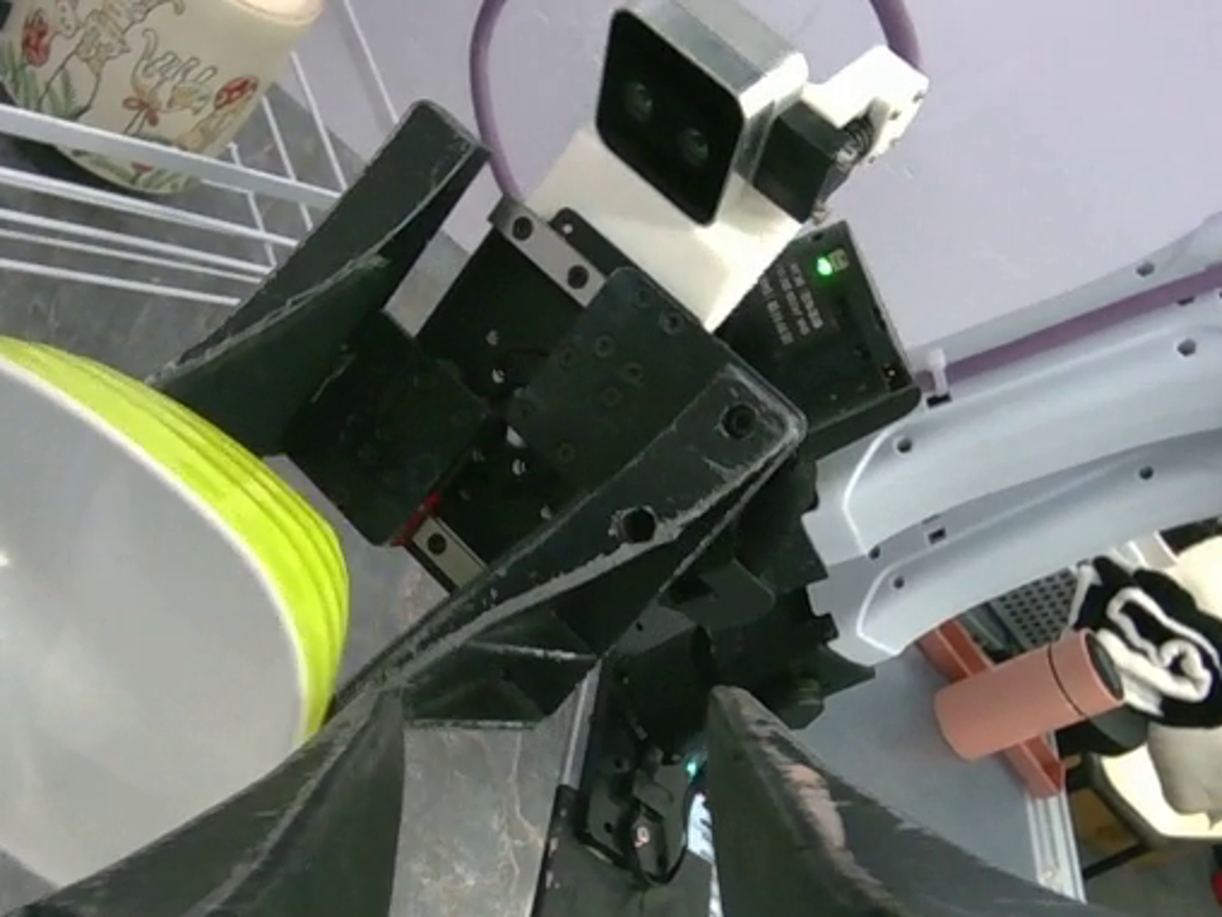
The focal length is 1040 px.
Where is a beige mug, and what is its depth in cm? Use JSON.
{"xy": [155, 71], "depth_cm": 43.3}
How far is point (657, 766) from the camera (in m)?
0.582
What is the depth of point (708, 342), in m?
0.242
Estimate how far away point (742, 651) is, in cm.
51.6
